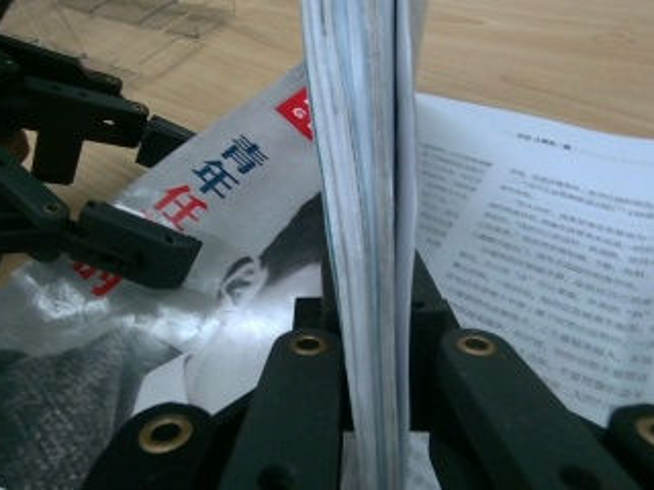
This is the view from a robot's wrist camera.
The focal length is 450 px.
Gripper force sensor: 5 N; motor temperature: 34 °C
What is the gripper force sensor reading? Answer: The gripper force sensor reads 5 N.
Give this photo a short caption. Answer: Black gripper holding a magazine upright
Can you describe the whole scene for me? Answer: Black gripper fingers are around a thin stack of pages seen edge-on in the middle of the view. Behind it, a glossy cover with Chinese characters and part of a person's head lies to the left, and a page of printed text lies to the right. They rest on a light wood-grain surface, with more black jointed parts at the left edge.
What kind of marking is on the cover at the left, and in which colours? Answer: It has large Chinese characters printed in dark blue and red.
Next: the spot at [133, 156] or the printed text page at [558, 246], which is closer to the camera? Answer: The printed text page at [558, 246].
